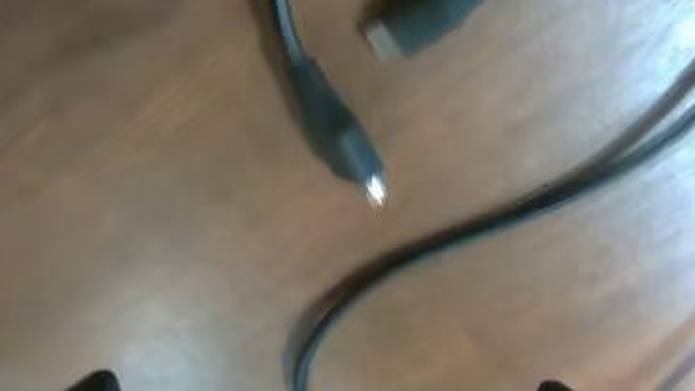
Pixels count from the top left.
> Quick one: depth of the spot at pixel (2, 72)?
approximately 18.9 cm
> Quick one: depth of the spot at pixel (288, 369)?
approximately 26.3 cm
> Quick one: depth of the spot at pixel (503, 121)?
approximately 20.4 cm
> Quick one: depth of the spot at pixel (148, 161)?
approximately 20.8 cm
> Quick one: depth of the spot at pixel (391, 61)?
approximately 19.2 cm
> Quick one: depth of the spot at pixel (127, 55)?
approximately 18.8 cm
